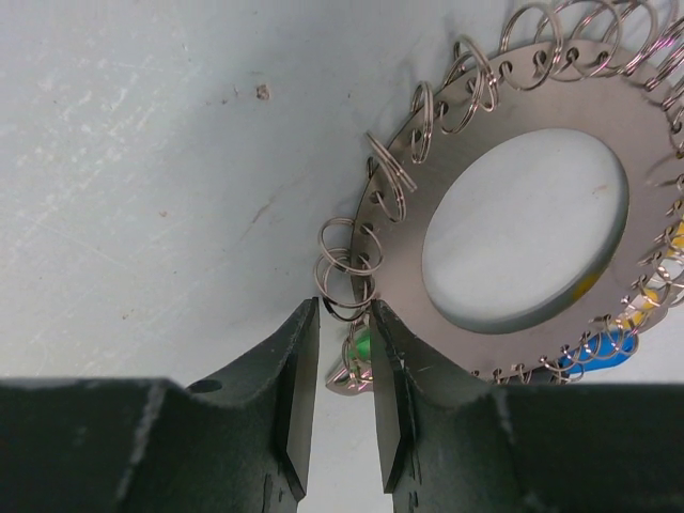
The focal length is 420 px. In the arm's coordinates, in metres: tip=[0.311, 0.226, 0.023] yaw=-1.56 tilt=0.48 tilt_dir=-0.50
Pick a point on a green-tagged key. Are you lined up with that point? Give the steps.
Green-tagged key: pixel (360, 347)
Going straight down, the gripper lands at: (336, 289)
Gap right in the image ~ 0.009 m
Gap up in the image ~ -0.026 m
Image right, in the arm's axes = (cos(yaw), sin(yaw)) = (cos(-1.56), sin(-1.56)) = (0.011, -1.000)
Image up, in the arm's axes = (-sin(yaw), cos(yaw)) = (1.000, 0.011)
Move = gap right * image right + gap up * image up = 0.009 * (0.011, -1.000) + (-0.026) * (1.000, 0.011) = (-0.026, -0.009) m
New position = tip + move = (0.311, 0.226) + (-0.026, -0.009) = (0.285, 0.217) m
Distance to move = sqrt((-0.026)**2 + (-0.009)**2) = 0.028 m
Lined up (within 0.02 m)? 0.028 >= 0.02, so no
